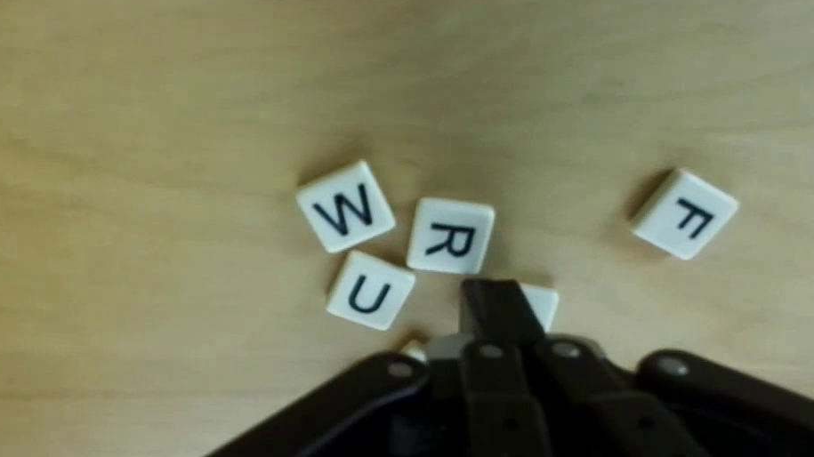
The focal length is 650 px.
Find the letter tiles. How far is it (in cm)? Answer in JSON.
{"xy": [451, 235], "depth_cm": 15.9}
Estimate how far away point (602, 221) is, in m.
0.163
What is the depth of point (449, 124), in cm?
14.8
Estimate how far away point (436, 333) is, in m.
0.180
